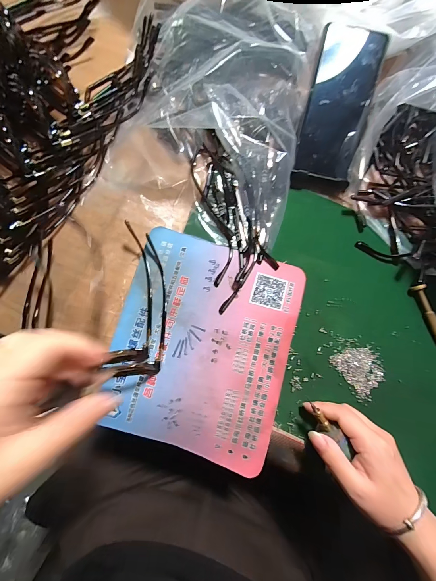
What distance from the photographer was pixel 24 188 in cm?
31.7

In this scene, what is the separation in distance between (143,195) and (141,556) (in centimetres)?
42.3

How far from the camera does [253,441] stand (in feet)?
0.961

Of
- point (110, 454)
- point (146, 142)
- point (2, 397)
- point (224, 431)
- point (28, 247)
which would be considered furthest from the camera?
point (110, 454)

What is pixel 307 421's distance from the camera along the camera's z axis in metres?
0.302

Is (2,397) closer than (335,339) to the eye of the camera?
Yes

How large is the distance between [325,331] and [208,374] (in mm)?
144

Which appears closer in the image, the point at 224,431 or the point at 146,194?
the point at 224,431

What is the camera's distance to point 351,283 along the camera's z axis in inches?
13.07

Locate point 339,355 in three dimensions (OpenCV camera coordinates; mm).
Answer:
(140, 75, 316)

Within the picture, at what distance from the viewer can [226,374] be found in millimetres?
308

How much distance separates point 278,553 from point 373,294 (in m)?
0.353

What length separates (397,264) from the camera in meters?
0.338

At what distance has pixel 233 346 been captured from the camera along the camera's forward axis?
314 millimetres

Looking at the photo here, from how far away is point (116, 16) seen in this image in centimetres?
42.5

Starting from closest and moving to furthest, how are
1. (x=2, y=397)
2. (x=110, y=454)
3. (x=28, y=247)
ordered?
(x=2, y=397) < (x=28, y=247) < (x=110, y=454)

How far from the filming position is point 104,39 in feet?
1.313

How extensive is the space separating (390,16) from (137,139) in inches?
13.52

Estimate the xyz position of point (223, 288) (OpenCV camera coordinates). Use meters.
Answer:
(0.006, -0.003, 0.326)

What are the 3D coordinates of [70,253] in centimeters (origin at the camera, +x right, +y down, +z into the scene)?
(-18.1, -4.5, 33.5)

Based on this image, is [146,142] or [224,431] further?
[146,142]

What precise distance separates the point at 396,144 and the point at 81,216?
1.353 feet

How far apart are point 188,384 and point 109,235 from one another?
20.4cm
